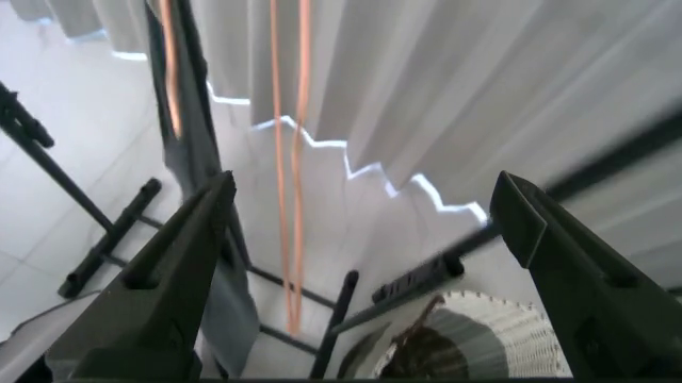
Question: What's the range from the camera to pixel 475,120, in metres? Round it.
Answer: 1.04 m

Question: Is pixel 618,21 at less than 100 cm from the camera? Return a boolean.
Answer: true

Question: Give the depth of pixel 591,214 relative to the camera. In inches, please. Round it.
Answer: 45 in

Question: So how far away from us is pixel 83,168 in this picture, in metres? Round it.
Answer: 1.09 m

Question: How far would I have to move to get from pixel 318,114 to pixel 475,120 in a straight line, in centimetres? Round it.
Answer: 53 cm

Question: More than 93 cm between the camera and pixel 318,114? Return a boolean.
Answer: true

